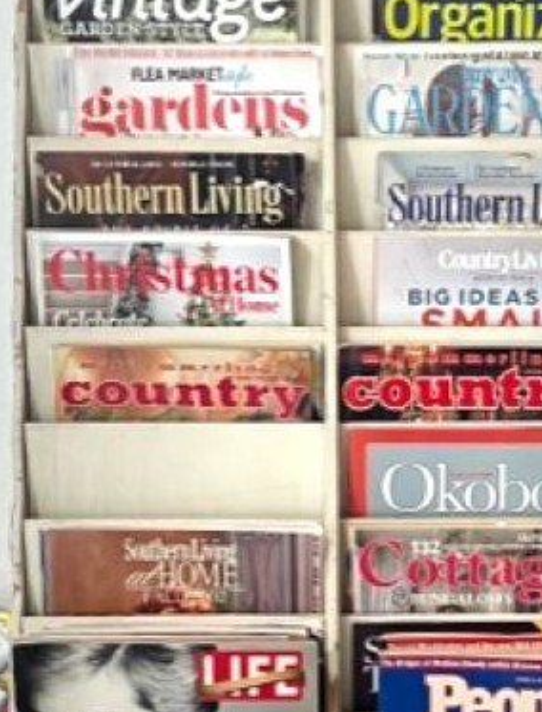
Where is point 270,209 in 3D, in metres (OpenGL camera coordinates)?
(0.00, 0.13, -1.32)

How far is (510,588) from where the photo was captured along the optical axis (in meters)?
1.33

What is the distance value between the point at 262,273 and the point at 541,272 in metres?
0.25

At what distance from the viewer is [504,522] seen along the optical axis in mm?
1318

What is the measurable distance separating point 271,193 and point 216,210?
5 centimetres

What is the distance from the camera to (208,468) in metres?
1.34

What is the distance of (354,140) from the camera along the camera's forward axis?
1.32m

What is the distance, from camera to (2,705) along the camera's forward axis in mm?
1419

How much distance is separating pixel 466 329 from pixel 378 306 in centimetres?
8

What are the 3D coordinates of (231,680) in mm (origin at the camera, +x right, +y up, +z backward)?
(-33, -275, -1262)

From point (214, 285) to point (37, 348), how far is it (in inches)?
6.6

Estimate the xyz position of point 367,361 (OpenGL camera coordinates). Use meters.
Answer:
(0.09, 0.00, -1.32)

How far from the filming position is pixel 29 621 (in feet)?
4.28

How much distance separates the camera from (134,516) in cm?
134

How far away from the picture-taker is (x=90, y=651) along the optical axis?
4.15 feet

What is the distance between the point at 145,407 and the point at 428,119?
36 centimetres

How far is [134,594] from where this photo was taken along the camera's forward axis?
133 cm

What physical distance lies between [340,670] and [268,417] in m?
0.23
